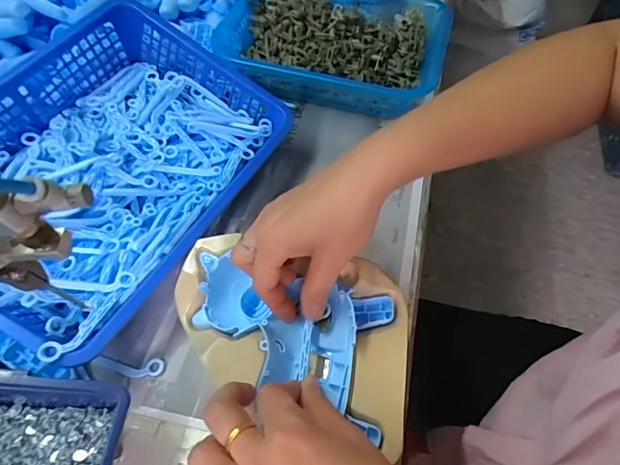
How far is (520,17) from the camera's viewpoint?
0.994 meters

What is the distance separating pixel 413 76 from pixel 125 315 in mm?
396

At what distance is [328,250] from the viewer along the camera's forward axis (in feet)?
0.908

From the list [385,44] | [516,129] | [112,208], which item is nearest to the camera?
[516,129]

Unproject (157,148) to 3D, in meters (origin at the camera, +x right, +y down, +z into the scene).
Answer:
(-0.145, -0.081, 0.407)

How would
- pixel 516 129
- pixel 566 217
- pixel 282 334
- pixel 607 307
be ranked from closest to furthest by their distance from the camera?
pixel 516 129 → pixel 282 334 → pixel 607 307 → pixel 566 217

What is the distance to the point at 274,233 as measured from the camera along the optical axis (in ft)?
0.892

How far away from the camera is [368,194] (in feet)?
0.878

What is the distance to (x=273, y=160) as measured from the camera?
1.494 feet

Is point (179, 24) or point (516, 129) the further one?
point (179, 24)

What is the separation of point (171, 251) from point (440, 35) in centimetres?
39.7

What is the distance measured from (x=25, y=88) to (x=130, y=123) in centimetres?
8.7

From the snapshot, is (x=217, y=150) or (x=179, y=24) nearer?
(x=217, y=150)

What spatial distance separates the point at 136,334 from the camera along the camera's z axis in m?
0.361

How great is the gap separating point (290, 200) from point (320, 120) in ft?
0.747

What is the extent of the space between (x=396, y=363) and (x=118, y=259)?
236mm

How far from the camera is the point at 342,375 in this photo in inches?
12.06

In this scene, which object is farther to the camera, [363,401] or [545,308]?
[545,308]

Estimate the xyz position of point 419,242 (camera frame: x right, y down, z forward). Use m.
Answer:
(0.107, 0.010, 0.396)

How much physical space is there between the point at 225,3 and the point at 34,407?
0.480 metres

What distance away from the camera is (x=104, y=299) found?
331 mm

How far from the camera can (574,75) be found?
10.19 inches

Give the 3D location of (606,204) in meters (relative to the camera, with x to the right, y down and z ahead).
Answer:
(0.900, -0.086, 1.199)
